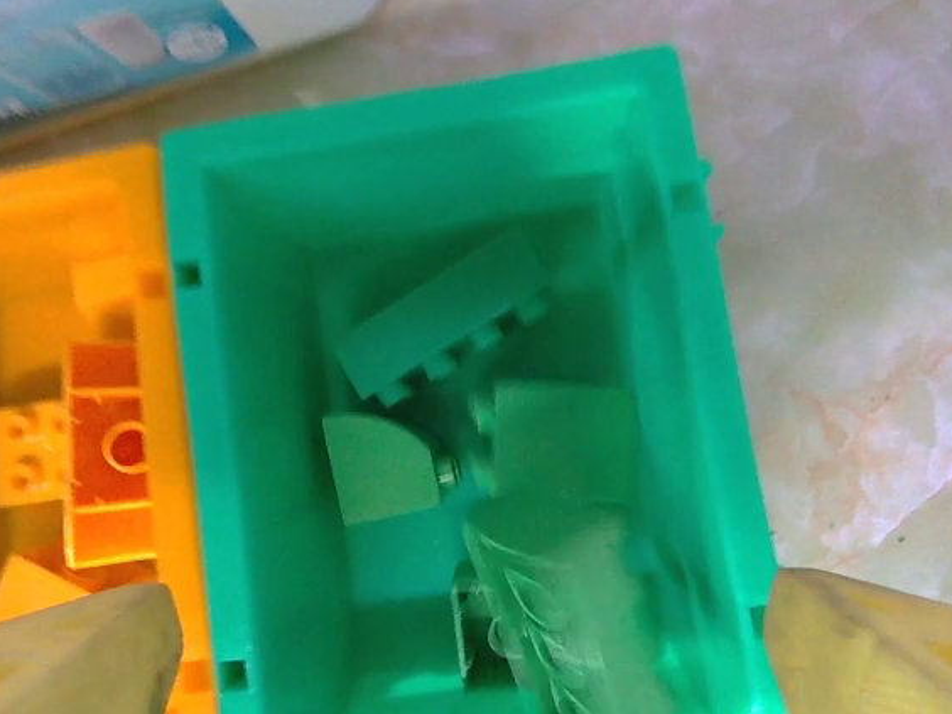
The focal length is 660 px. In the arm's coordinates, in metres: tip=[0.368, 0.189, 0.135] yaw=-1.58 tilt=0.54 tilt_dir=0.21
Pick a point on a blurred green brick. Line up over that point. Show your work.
Blurred green brick: at (589, 622)
Spot straight below the gripper: (504, 530)
Offset right in the picture ≈ 0.019 m
Offset up in the picture ≈ -0.019 m
Picture right, in the arm's axes = (cos(yaw), sin(yaw)) = (cos(-1.58), sin(-1.58)) = (-0.009, -1.000)
Picture up, in the arm's axes = (-sin(yaw), cos(yaw)) = (1.000, -0.009)
Move = offset right × picture right + offset up × picture up = 0.019 × (-0.009, -1.000) + (-0.019) × (1.000, -0.009) = (-0.019, -0.019) m
Target = tip + move = (0.368, 0.189) + (-0.019, -0.019) = (0.349, 0.170) m
Length of the move = √((-0.019)² + (-0.019)²) = 0.027 m
Lined up to begin with (within 0.02 m)? 0.027 ≥ 0.02, so no
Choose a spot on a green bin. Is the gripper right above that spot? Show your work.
Green bin: at (421, 115)
Spot straight below the gripper: (504, 530)
Offset right in the picture ≈ -0.015 m
Offset up in the picture ≈ 0.096 m
Picture right, in the arm's axes = (cos(yaw), sin(yaw)) = (cos(-1.58), sin(-1.58)) = (-0.009, -1.000)
Picture up, in the arm's axes = (-sin(yaw), cos(yaw)) = (1.000, -0.009)
Move = offset right × picture right + offset up × picture up = -0.015 × (-0.009, -1.000) + 0.096 × (1.000, -0.009) = (0.096, 0.014) m
Target = tip + move = (0.368, 0.189) + (0.096, 0.014) = (0.464, 0.203) m
Length of the move = √(0.096² + 0.014²) = 0.097 m
Lined up (within 0.02 m)? 0.097 ≥ 0.02, so no
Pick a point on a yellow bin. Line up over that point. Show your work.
Yellow bin: at (16, 216)
Spot straight below the gripper: (504, 530)
Offset right in the picture ≈ -0.120 m
Offset up in the picture ≈ 0.080 m
Picture right, in the arm's axes = (cos(yaw), sin(yaw)) = (cos(-1.58), sin(-1.58)) = (-0.009, -1.000)
Picture up, in the arm's axes = (-sin(yaw), cos(yaw)) = (1.000, -0.009)
Move = offset right × picture right + offset up × picture up = -0.120 × (-0.009, -1.000) + 0.080 × (1.000, -0.009) = (0.081, 0.119) m
Target = tip + move = (0.368, 0.189) + (0.081, 0.119) = (0.449, 0.308) m
Length of the move = √(0.081² + 0.119²) = 0.144 m
Lined up to begin with (within 0.02 m)? 0.144 ≥ 0.02, so no
